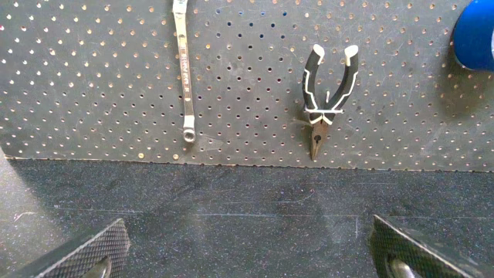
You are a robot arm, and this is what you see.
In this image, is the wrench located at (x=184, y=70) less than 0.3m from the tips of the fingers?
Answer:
yes
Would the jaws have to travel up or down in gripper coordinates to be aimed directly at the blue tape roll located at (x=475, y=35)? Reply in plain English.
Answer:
The gripper should go up.
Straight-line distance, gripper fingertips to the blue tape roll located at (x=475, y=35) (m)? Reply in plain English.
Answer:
Around 0.359m, I'd say.
